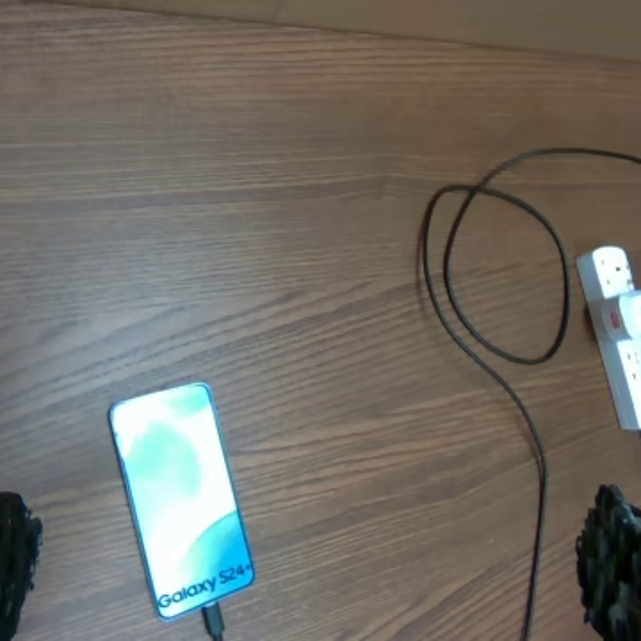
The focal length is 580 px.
[request] Getting the socket to the phone means moving it which way on screen, right or left?
[reply] left
[request] Is the phone too wide for the robot's fingers, which open to 4 centimetres?
[reply] yes
[request] Is the phone a place that the socket reaches by moving closer to the camera or farther from the camera?
[reply] closer
[request] What vertical direction in the picture is the phone from the socket, up or down?
[reply] down
